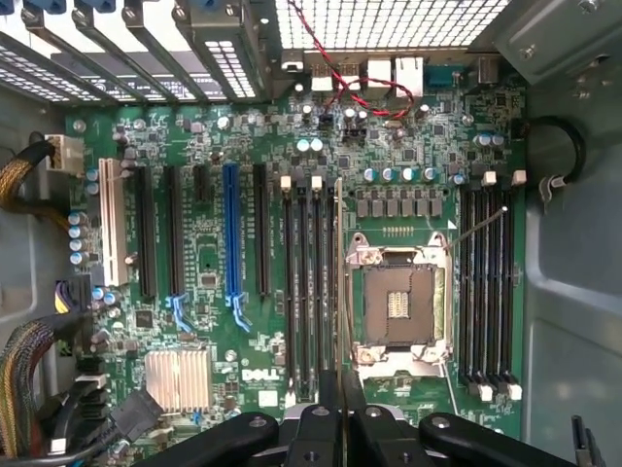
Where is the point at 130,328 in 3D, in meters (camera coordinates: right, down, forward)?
(-0.131, 0.066, 0.278)

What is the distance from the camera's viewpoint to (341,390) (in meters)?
0.120

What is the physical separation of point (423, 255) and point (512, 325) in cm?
8.5

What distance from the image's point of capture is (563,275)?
9.46 inches

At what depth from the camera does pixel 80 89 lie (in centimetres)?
23.4

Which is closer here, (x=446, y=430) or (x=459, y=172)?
(x=446, y=430)

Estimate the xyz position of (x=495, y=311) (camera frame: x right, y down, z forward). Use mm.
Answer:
(133, 53, 274)

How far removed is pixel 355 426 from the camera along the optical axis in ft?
0.322

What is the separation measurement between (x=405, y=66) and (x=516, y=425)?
0.883 feet

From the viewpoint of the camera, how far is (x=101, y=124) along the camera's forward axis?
26.9cm

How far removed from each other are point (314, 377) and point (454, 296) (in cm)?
11.7

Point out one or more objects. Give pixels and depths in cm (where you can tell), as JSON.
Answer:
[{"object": "processor socket", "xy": [398, 302], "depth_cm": 27.6}, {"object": "ram", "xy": [337, 282]}]

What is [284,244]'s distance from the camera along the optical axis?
271 millimetres

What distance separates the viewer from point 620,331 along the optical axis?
0.189m

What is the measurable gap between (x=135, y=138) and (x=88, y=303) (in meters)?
0.122

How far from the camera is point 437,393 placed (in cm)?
28.2

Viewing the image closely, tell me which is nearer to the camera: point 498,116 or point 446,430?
point 446,430

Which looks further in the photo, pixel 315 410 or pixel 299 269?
pixel 299 269
